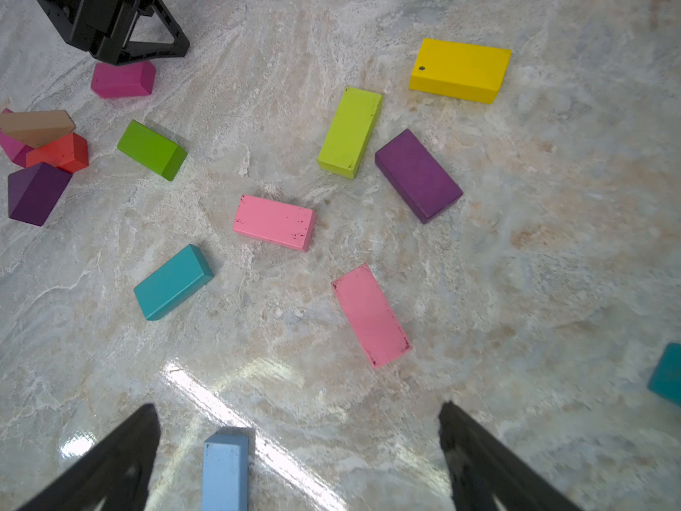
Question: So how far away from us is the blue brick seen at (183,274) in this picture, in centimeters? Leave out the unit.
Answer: 22.8

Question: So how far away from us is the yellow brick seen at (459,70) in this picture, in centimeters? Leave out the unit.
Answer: 20.5

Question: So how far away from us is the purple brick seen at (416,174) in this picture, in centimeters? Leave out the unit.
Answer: 20.1

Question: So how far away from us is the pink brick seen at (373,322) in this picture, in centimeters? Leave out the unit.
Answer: 19.1

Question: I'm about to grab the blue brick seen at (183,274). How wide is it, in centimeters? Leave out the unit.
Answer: 3.2

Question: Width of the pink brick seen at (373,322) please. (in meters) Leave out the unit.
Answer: 0.028

